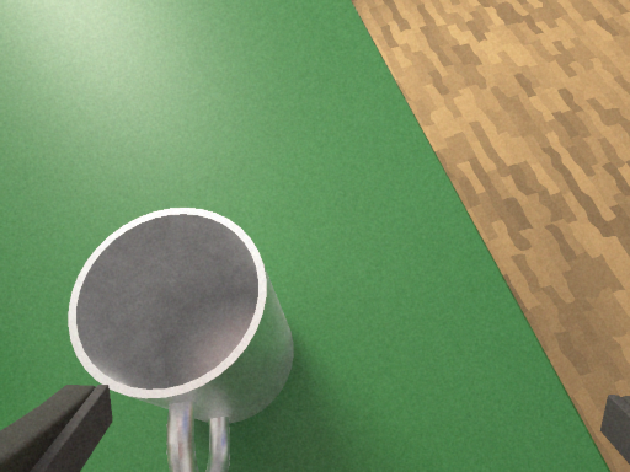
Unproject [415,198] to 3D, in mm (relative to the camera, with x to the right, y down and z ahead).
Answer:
(66, -25, 304)

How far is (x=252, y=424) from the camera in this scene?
0.811 ft

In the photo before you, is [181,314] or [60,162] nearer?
[181,314]

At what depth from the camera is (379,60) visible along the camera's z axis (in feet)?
1.187

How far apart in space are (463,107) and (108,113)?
1.125 metres

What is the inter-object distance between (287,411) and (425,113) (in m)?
1.169

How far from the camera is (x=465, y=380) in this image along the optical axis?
0.822ft

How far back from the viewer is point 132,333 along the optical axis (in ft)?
0.732

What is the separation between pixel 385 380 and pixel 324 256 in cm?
8.2

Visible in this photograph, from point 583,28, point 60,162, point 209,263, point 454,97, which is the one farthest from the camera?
point 583,28

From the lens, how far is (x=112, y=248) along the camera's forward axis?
19.1 cm

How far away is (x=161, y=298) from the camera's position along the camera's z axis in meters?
0.244

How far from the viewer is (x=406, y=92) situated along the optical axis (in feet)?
4.344

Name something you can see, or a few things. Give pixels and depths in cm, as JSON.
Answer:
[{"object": "mug", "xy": [183, 326], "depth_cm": 27.0}]

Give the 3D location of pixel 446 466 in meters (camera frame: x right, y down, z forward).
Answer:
(0.066, 0.116, 0.233)

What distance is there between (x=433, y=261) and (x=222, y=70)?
0.224 metres

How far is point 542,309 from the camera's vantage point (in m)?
1.018

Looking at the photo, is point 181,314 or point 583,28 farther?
point 583,28
